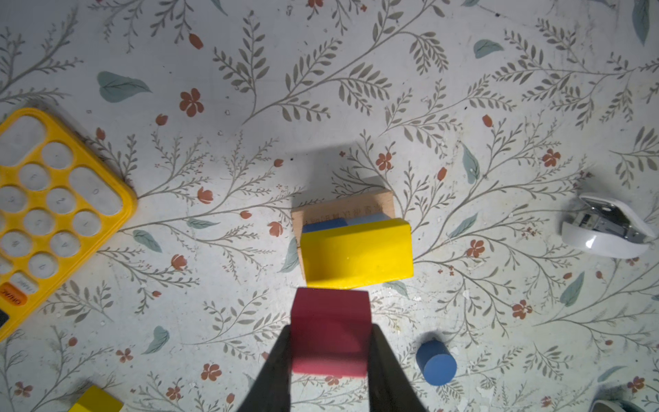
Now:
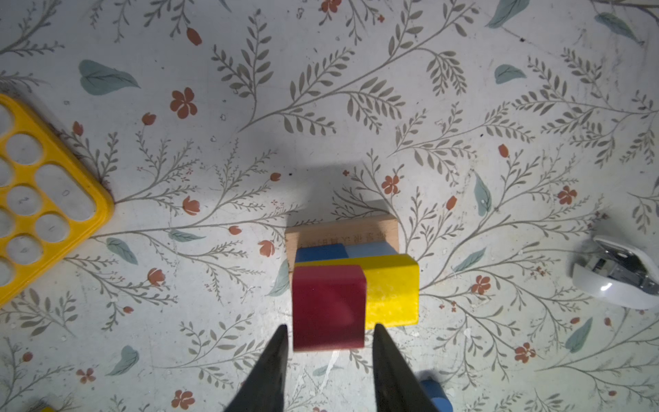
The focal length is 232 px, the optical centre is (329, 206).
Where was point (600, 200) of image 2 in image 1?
[583, 160]
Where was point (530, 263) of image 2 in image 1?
[521, 225]
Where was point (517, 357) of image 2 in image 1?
[515, 314]
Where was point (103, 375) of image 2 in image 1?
[139, 354]
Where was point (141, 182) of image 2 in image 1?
[160, 177]
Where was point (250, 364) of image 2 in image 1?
[269, 336]
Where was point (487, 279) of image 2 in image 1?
[481, 243]
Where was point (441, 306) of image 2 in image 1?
[439, 271]
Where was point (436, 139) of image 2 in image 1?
[423, 115]
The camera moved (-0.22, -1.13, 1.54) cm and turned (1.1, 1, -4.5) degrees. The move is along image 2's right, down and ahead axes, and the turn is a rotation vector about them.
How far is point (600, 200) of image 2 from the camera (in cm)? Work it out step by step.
Match in image 1: (583, 160)
Lens distortion: small
Corrected for the turn = (583, 160) rotated by (-1.1, -1, 4.5) degrees = (576, 185)
Disparity in x = 576 − 600 = -24 px
Pixels from centre = 576 − 329 = 247 px
Depth = (focal length × move right − pixels from centre × move ahead) / disparity = (232 × (-0.22) − 247 × 1.54) / (-24) = (-51.04 − 380.38) / (-24) = -431.42 / (-24) = 18.0 cm
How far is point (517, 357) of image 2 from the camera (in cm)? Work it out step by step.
Match in image 1: (515, 314)
Lens distortion: small, but non-square pixels can throw off triangulation
Depth ≈ 19.7 cm
